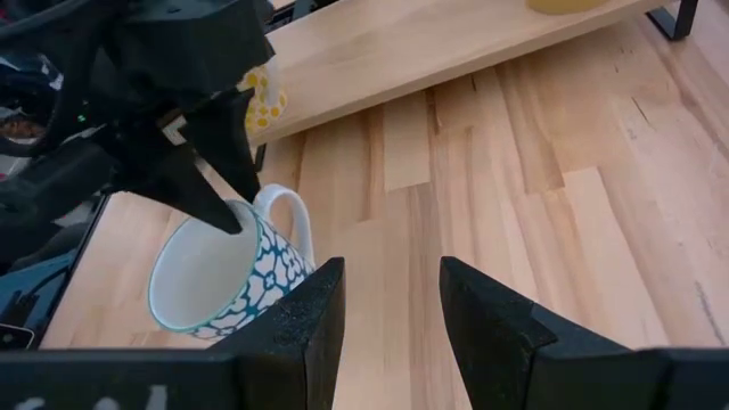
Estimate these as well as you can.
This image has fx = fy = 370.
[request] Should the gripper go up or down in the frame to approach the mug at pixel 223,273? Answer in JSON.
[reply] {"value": "down"}
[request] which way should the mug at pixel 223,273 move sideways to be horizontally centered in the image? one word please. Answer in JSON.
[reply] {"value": "right"}
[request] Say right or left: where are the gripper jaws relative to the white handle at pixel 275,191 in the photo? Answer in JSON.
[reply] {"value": "right"}
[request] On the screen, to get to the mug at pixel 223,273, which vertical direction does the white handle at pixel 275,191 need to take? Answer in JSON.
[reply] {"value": "down"}
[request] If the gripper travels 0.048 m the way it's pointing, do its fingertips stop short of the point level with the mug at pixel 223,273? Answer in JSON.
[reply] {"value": true}
